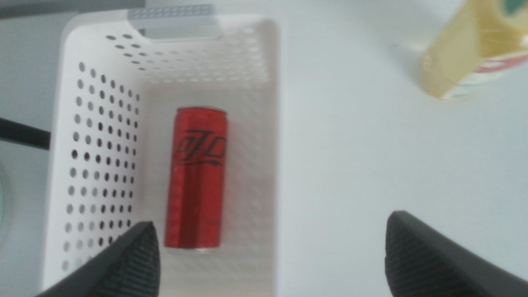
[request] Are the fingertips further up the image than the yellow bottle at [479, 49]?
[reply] No.
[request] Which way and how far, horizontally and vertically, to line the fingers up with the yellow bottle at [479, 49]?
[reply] Aligning the claw with the yellow bottle at [479, 49] in the gripper's frame takes 16.3 cm to the right and 4.0 cm up.
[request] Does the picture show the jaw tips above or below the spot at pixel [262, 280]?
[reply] In the picture, the jaw tips are above the spot at pixel [262, 280].
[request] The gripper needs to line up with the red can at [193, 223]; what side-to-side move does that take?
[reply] In the left-right direction, the red can at [193, 223] is displaced from the claw by 6.8 cm to the left.
